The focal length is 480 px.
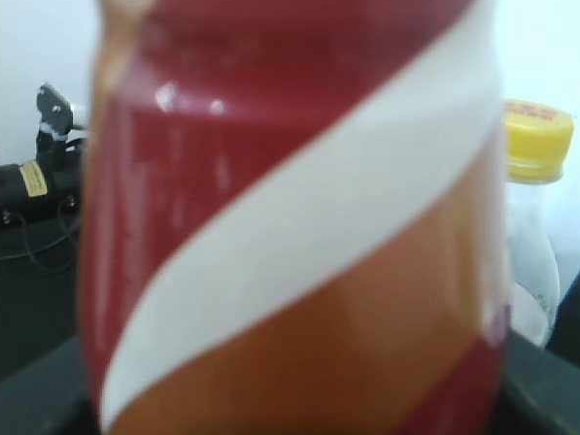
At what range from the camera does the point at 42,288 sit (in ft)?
1.249

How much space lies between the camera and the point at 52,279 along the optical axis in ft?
1.274

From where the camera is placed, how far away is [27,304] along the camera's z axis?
36.7 centimetres

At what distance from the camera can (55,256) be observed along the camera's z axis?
409mm

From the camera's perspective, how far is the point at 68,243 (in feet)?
1.387

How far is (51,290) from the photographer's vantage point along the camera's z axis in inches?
14.91

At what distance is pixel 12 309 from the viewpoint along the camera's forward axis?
1.191ft
